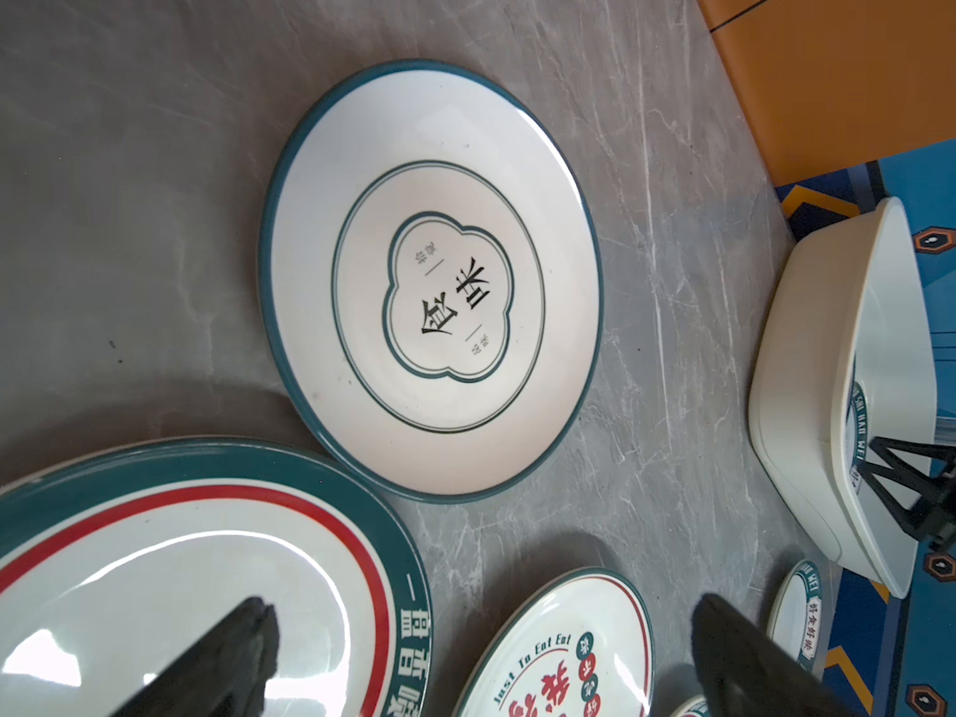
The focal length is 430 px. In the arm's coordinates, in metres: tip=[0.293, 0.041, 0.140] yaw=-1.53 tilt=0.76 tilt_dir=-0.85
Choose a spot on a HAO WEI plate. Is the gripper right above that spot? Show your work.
HAO WEI plate: pixel (432, 267)
Where the gripper would land: (325, 501)
Gap right in the picture ≈ 0.060 m
Gap up in the picture ≈ 0.102 m
Picture right, in the arm's axes = (cos(yaw), sin(yaw)) = (cos(-1.53), sin(-1.53)) = (0.041, -0.999)
Picture up, in the arm's axes = (-sin(yaw), cos(yaw)) = (0.999, 0.041)
Move = gap right × picture right + gap up × picture up = 0.060 × (0.041, -0.999) + 0.102 × (0.999, 0.041) = (0.104, -0.056) m
Target = tip + move = (0.293, 0.041) + (0.104, -0.056) = (0.397, -0.015) m
Distance to move = √(0.104² + (-0.056)²) = 0.118 m
Lined up (within 0.02 m)? 0.118 ≥ 0.02, so no
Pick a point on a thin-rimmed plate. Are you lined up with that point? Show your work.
Thin-rimmed plate: pixel (556, 695)
Where the gripper would land: (325, 501)
Gap right in the picture ≈ 0.161 m
Gap up in the picture ≈ -0.159 m
Picture right, in the arm's axes = (cos(yaw), sin(yaw)) = (cos(-1.53), sin(-1.53)) = (0.041, -0.999)
Picture up, in the arm's axes = (-sin(yaw), cos(yaw)) = (0.999, 0.041)
Move = gap right × picture right + gap up × picture up = 0.161 × (0.041, -0.999) + (-0.159) × (0.999, 0.041) = (-0.152, -0.167) m
Target = tip + move = (0.293, 0.041) + (-0.152, -0.167) = (0.141, -0.126) m
Distance to move = √((-0.152)² + (-0.167)²) = 0.226 m
Lined up (within 0.02 m)? 0.226 ≥ 0.02, so no
